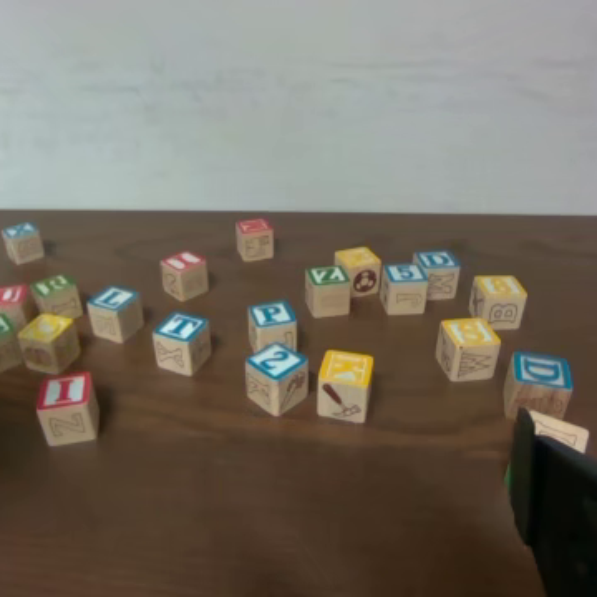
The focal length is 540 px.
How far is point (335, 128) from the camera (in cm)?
56.7
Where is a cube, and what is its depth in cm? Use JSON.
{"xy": [67, 407], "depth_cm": 31.7}
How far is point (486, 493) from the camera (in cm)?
28.5
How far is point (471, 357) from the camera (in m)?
0.35
